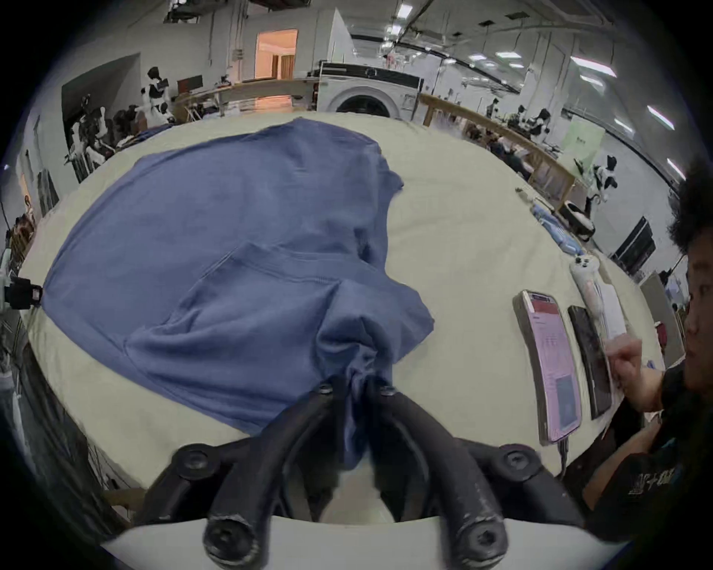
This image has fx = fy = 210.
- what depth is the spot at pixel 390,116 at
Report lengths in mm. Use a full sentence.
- From where the picture was taken, the spot at pixel 390,116 is about 1026 mm away.
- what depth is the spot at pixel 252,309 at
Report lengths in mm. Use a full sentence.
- From where the picture was taken, the spot at pixel 252,309 is about 132 mm away.
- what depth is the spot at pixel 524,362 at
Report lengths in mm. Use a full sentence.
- From where the picture was taken, the spot at pixel 524,362 is about 145 mm away.
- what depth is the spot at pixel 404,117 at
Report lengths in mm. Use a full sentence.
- From where the picture was taken, the spot at pixel 404,117 is about 1015 mm away.
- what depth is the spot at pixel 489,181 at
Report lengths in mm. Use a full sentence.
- From where the picture was taken, the spot at pixel 489,181 is about 402 mm away.
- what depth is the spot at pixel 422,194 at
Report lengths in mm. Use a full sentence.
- From where the picture was taken, the spot at pixel 422,194 is about 278 mm away.
